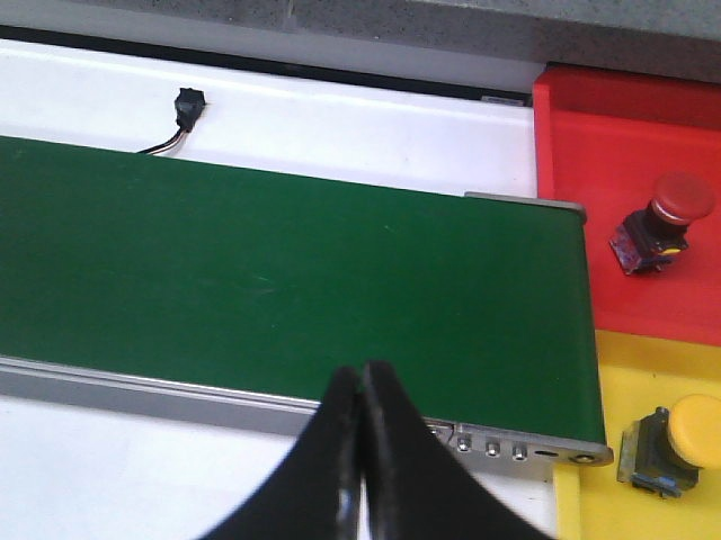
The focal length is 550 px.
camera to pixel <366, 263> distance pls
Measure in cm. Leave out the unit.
32.3

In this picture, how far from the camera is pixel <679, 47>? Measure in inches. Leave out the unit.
16.6

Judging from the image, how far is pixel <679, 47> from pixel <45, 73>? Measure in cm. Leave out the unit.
53.2

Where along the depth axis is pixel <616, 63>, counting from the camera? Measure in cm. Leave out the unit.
44.2

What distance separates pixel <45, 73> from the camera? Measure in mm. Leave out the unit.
501

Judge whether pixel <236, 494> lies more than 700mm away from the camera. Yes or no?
no

